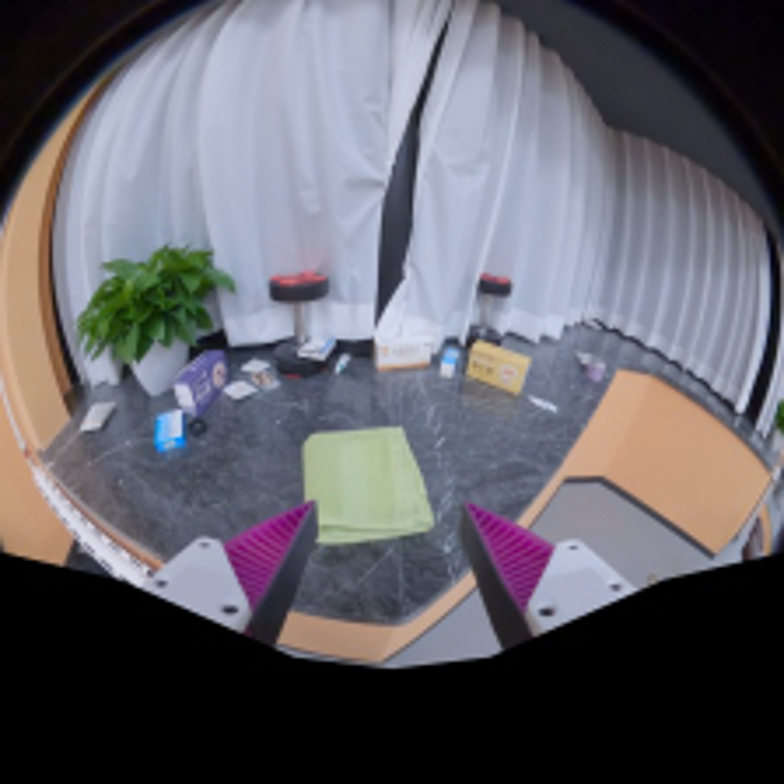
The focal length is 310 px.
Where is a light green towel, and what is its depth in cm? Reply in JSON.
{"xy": [365, 484], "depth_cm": 49.0}
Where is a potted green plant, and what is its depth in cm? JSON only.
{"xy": [152, 313], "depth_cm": 51.6}
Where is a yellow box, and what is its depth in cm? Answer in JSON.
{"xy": [502, 369], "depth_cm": 83.2}
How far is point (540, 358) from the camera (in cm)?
107.3
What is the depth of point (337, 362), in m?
0.903
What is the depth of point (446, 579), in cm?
37.8
